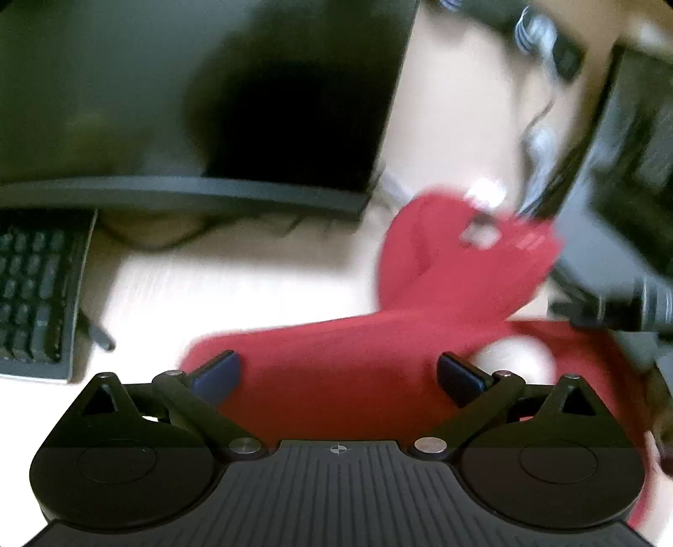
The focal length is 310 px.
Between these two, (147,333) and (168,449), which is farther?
(147,333)

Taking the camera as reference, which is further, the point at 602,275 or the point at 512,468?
the point at 602,275

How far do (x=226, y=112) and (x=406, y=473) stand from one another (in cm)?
16.2

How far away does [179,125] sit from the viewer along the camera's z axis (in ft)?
0.433

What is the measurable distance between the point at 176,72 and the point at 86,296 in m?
0.183

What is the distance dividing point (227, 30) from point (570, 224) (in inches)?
19.02

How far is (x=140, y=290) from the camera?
8.75 inches

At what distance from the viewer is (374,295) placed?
29.3 centimetres

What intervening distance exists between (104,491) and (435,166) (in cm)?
47.2

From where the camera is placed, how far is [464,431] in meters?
0.067

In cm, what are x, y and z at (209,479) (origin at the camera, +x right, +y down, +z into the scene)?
(-2.4, 3.7, 5.1)

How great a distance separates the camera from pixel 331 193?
17.1cm

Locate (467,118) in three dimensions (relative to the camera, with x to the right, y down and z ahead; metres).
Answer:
(0.193, -0.243, 0.365)

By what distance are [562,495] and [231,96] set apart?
18.7 centimetres

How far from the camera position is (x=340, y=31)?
11.9cm

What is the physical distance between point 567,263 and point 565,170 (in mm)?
145

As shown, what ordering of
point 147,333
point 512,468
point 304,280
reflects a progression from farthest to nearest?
1. point 304,280
2. point 147,333
3. point 512,468

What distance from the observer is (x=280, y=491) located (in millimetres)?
50

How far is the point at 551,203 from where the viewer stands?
1.292ft

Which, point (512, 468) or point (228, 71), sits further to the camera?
point (228, 71)

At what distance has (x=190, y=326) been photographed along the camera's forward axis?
213 mm

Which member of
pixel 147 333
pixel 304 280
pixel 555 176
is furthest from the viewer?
pixel 555 176

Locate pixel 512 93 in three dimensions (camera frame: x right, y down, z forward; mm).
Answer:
(266, -291, 339)
